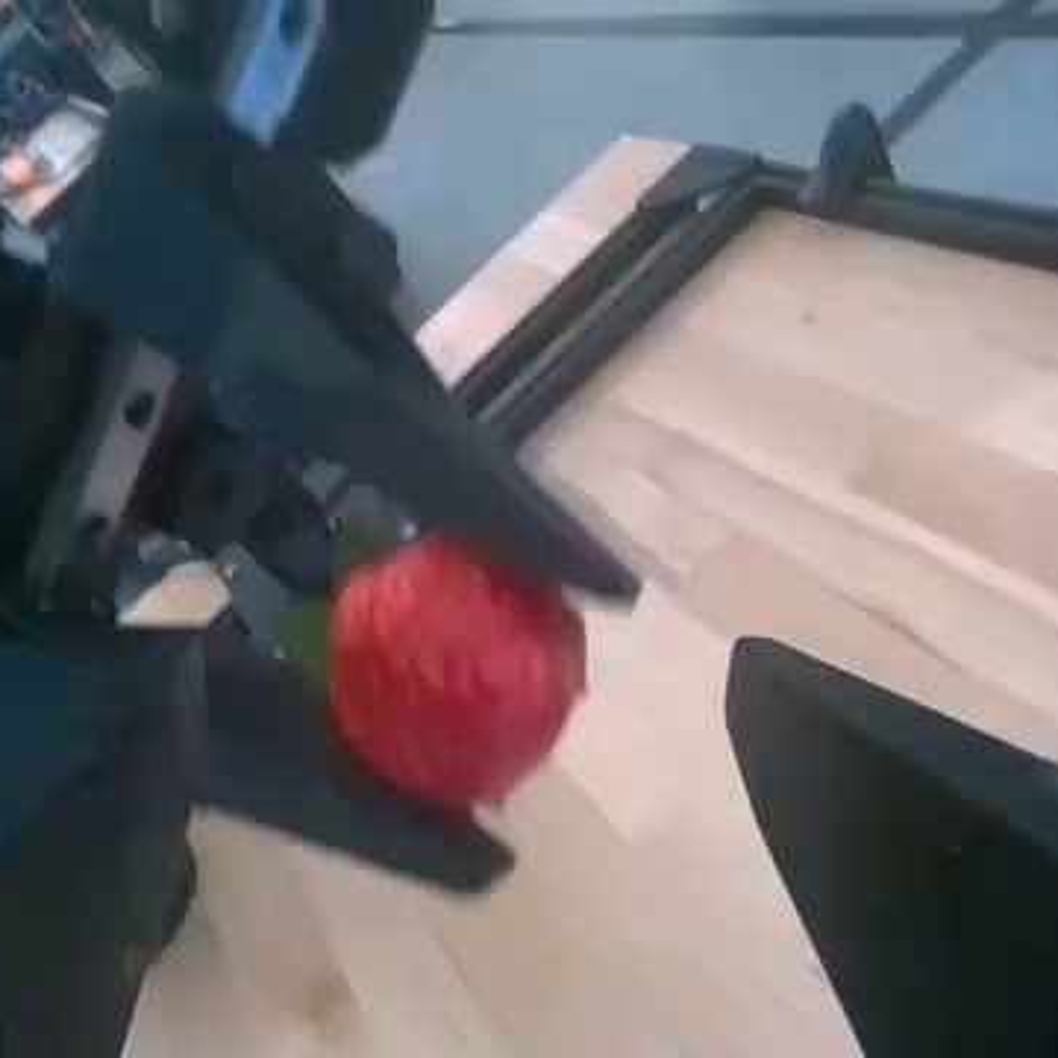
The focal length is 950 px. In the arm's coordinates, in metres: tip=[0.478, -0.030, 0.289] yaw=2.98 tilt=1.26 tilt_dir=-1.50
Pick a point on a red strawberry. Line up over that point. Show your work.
Red strawberry: pixel (459, 636)
Spot straight below the gripper: (487, 688)
Gap right in the picture ≈ 0.003 m
Gap up in the picture ≈ -0.001 m
Picture right, in the arm's axes = (cos(yaw), sin(yaw)) = (cos(2.98), sin(2.98)) = (-0.987, 0.161)
Picture up, in the arm's axes = (-sin(yaw), cos(yaw)) = (-0.161, -0.987)
Move = gap right × picture right + gap up × picture up = 0.003 × (-0.987, 0.161) + (-0.001) × (-0.161, -0.987) = (-0.003, 0.001) m
Goal = tip + move = (0.478, -0.030) + (-0.003, 0.001) = (0.475, -0.029) m
Length of the move = √((-0.003)² + 0.001²) = 0.003 m
Lined up before moving (within 0.02 m)? 0.003 < 0.02, so yes
